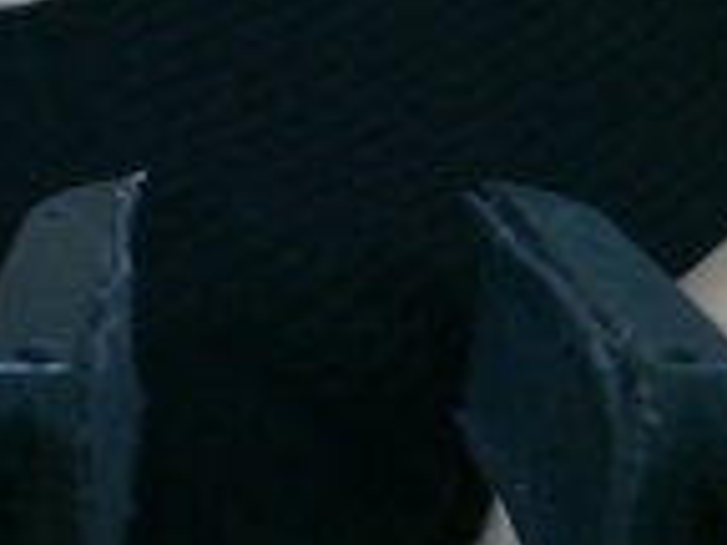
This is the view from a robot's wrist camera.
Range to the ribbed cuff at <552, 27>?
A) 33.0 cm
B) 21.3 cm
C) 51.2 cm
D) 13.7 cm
D
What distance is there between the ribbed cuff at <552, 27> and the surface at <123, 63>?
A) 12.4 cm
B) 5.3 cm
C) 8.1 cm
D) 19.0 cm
B
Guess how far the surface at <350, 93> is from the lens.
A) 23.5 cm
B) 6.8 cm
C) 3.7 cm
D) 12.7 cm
D
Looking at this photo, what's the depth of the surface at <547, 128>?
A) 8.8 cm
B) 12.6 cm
B
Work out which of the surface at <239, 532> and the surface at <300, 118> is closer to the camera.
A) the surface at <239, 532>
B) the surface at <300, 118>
A
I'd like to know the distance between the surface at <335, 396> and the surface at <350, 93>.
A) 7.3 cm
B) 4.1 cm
B
